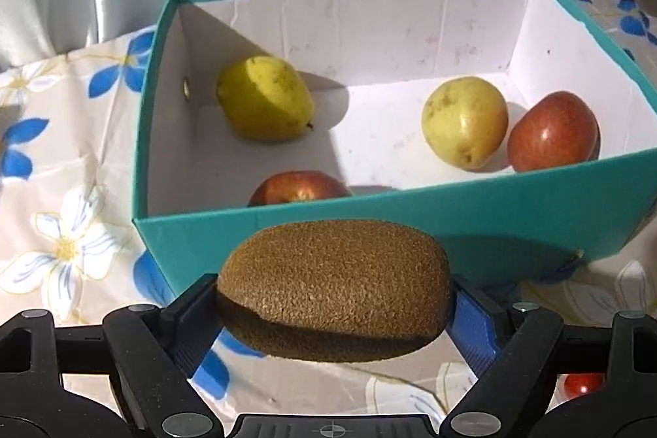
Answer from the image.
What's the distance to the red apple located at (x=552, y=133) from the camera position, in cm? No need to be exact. about 29 cm
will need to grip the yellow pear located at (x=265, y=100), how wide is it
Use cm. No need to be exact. about 6 cm
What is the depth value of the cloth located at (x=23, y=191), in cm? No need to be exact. about 33 cm
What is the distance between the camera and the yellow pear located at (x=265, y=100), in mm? about 333 mm
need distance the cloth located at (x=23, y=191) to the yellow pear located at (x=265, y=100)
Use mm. about 210 mm
